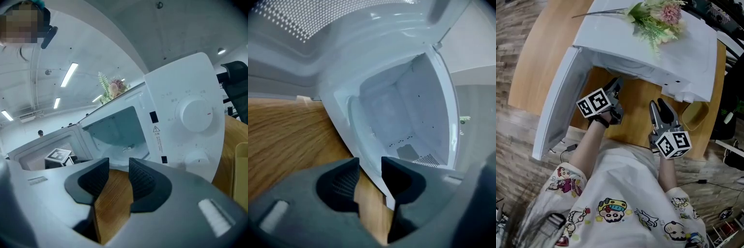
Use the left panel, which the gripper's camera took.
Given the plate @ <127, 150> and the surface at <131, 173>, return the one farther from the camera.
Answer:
The more distant is the plate @ <127, 150>.
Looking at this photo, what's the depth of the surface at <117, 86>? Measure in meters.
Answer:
The camera is 0.246 m from the surface at <117, 86>.
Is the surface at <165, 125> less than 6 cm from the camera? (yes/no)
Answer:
no
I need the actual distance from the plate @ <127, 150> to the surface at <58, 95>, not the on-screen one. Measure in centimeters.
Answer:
Best guess: 442.1 cm.
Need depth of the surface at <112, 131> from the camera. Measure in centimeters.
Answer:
The surface at <112, 131> sits about 49.2 cm away.
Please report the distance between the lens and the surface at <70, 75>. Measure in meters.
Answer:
1.770 m.
